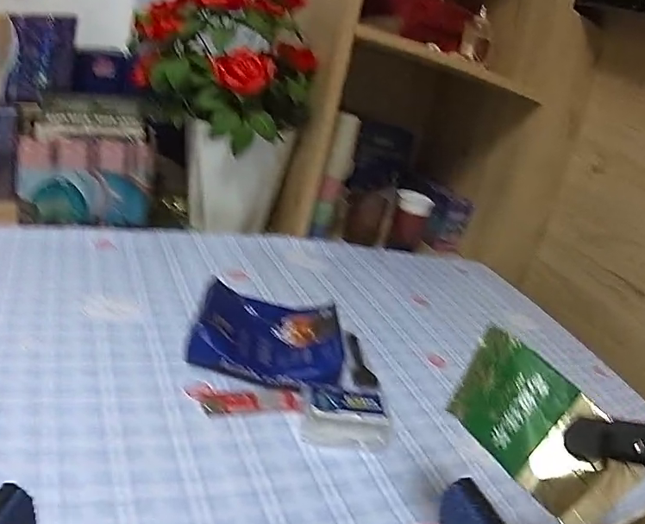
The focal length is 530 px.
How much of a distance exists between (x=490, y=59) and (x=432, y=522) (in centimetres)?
95.4

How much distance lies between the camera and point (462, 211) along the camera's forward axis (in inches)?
42.80

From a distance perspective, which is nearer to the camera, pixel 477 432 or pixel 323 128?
pixel 477 432

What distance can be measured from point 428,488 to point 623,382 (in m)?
0.500

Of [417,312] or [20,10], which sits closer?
[417,312]

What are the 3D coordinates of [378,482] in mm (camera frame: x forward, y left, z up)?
(404, -49, -176)

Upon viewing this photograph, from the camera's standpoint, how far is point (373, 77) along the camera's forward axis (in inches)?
45.10

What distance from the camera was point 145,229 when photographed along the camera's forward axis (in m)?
0.757

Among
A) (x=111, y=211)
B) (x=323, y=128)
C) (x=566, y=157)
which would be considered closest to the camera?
(x=111, y=211)

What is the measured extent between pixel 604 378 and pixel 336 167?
54.2cm

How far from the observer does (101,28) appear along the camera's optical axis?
918 mm

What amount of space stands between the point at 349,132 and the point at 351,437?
1.837ft

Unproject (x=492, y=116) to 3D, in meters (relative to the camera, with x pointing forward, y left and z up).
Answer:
(1.041, -0.359, 0.305)

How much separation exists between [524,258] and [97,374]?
0.902 meters

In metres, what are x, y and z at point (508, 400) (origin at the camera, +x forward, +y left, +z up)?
(0.254, -0.097, -0.067)

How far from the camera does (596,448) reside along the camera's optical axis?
21.9 cm

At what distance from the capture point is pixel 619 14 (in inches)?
34.01

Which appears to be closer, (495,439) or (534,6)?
(495,439)

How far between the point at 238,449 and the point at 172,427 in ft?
0.182

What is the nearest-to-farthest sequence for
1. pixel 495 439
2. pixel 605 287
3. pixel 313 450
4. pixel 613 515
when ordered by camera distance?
pixel 495 439
pixel 313 450
pixel 613 515
pixel 605 287

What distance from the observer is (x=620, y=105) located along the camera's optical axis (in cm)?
88.5

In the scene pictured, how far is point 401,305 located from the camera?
73.5 centimetres

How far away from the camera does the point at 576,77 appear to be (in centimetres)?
92.1
